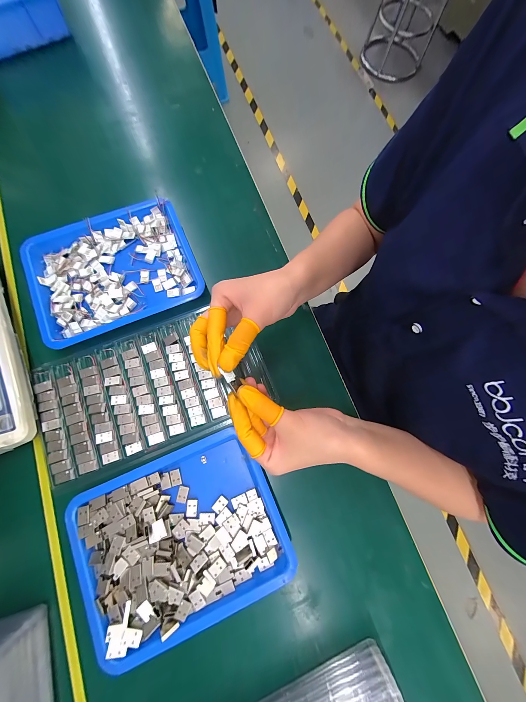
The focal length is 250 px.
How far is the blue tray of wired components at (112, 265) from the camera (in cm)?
34.8
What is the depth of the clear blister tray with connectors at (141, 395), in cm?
32.5
